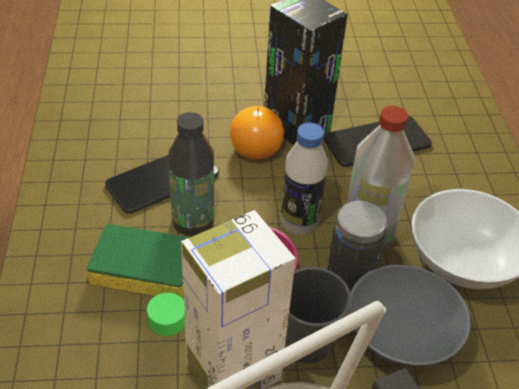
### Please tell me the depth of the sponge seen at (137, 261) as seen from the camera.
[1] 0.86 metres [2] 2.41 metres [3] 4.03 metres [4] 1.44 metres
1

### is the box seen at (303, 62) behind the jar seen at (357, 241) depth-wise
[1] Yes [2] No
1

### How far back from the lens is the bottle seen at (304, 181)?
[1] 0.58 metres [2] 0.26 metres [3] 0.88 metres [4] 0.39 metres
3

